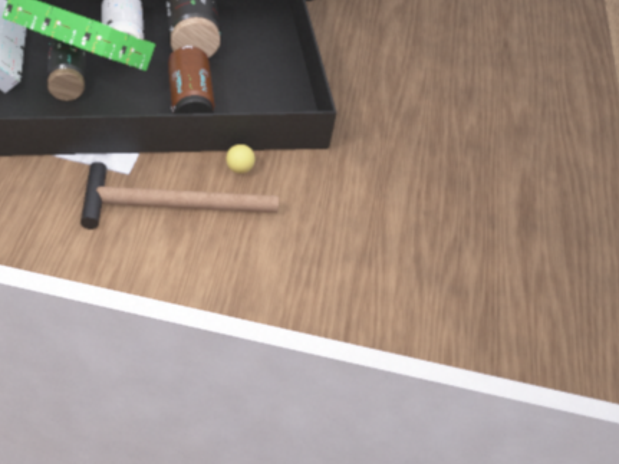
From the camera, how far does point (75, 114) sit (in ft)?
4.28

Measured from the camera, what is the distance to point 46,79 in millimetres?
1349

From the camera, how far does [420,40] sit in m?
1.55

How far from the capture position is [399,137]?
54.23 inches

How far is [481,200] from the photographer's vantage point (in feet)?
4.29

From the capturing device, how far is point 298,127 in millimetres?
1286

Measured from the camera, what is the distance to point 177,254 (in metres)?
1.16

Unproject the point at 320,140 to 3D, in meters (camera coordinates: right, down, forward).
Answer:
(0.017, -0.142, 1.316)

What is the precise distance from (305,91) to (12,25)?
505mm

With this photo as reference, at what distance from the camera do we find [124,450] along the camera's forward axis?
3.541 feet

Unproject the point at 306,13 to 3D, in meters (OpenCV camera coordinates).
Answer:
(-0.004, -0.371, 1.437)

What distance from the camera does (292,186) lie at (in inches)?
50.17

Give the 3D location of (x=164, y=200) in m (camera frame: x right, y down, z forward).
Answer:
(-0.206, -0.045, 1.193)

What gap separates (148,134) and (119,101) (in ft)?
0.43
